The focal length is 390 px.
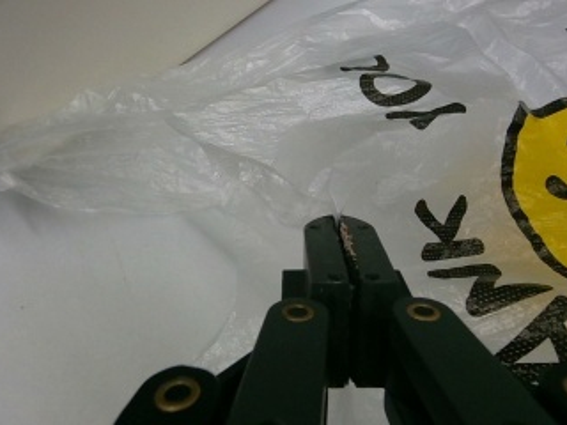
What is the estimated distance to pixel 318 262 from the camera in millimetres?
83

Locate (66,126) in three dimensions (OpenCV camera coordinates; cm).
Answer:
(-13.1, -5.2, 23.6)

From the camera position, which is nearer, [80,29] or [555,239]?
[555,239]

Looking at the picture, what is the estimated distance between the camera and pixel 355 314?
0.256 feet

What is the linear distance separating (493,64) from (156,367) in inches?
10.11

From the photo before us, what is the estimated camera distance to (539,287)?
160 mm

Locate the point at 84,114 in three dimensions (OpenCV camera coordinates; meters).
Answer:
(-0.121, -0.060, 0.239)

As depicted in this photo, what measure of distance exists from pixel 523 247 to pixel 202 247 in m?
0.15

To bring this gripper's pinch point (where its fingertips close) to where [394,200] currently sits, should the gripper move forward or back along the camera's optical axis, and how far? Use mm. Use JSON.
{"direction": "forward", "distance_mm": 84}

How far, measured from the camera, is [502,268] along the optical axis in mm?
168

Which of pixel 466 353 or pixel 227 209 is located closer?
pixel 466 353

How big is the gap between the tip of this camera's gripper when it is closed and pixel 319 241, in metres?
0.02

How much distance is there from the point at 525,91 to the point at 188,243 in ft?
0.69

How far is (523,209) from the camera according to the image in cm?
17.9

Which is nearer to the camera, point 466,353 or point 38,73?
point 466,353

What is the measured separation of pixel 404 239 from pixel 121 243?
0.483 ft

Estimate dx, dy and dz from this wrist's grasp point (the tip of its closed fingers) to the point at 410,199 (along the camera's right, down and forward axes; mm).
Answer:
(52, -13, 83)

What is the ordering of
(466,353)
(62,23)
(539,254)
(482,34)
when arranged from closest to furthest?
1. (466,353)
2. (539,254)
3. (62,23)
4. (482,34)

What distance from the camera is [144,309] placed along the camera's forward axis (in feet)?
0.62

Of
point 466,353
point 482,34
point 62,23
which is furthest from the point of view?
point 482,34

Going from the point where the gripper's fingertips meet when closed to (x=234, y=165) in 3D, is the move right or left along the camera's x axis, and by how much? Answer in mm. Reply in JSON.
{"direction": "left", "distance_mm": 41}

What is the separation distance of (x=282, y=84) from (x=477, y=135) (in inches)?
4.95

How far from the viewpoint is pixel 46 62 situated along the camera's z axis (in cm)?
20.9

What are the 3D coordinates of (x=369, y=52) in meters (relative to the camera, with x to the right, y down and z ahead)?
(0.059, -0.109, 0.259)

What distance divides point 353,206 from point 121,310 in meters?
0.13

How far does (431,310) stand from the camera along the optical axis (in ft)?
0.22

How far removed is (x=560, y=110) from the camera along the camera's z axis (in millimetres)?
203
